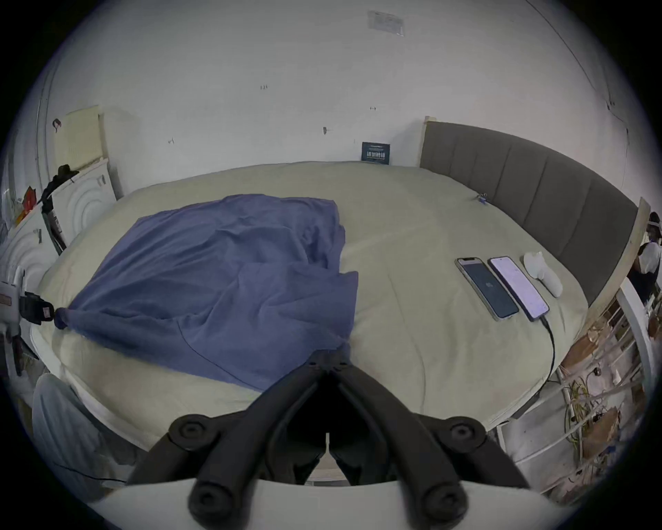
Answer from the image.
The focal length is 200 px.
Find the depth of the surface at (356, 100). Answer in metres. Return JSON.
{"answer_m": 0.83}
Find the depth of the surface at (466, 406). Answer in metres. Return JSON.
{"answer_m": 0.14}
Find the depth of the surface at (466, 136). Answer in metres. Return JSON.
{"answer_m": 0.58}
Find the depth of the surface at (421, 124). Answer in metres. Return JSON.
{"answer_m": 0.92}
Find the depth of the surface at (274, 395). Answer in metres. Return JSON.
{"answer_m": 0.06}
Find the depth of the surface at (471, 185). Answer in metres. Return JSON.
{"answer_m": 0.61}
